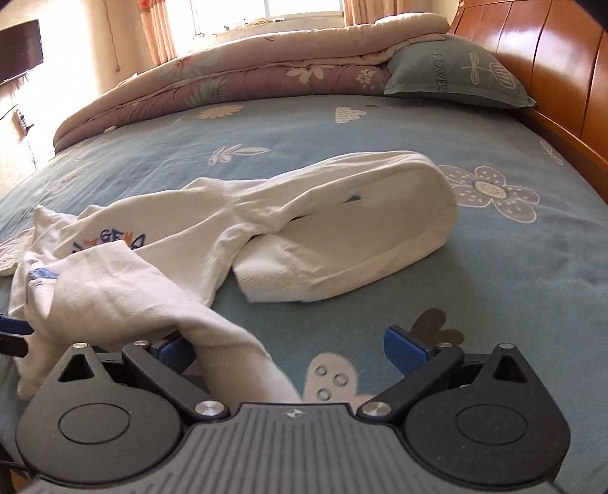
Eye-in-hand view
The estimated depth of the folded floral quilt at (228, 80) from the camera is 30.9 inches.
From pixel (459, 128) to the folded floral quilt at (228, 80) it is 28.4 inches.
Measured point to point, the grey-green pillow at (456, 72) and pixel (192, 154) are 26.7 inches apart.
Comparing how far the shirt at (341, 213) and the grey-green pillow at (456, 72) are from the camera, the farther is the grey-green pillow.
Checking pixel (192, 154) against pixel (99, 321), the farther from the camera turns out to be pixel (192, 154).
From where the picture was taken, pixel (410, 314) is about 7.7 inches away.
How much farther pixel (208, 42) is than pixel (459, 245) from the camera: 65.8 inches.
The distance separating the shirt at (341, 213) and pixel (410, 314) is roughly 4.6 inches.
